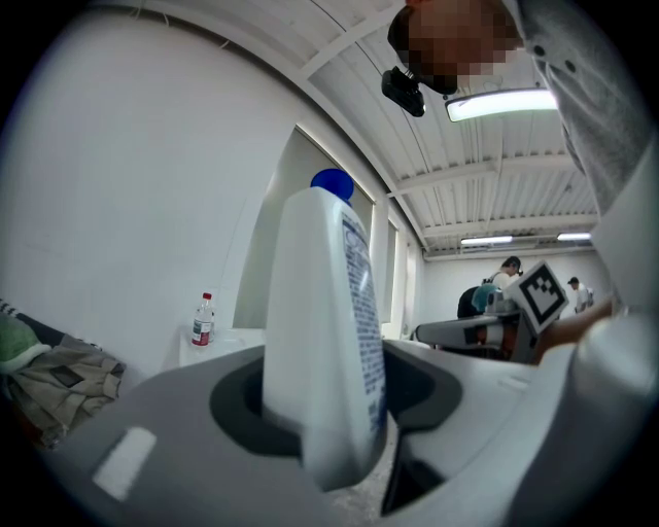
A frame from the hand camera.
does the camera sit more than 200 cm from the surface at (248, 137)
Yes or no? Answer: no
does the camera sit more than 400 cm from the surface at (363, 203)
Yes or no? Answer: no
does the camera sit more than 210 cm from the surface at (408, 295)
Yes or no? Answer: yes
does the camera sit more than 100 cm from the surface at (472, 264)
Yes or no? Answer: yes
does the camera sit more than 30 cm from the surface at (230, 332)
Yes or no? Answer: yes
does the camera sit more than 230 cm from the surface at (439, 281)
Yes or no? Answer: yes
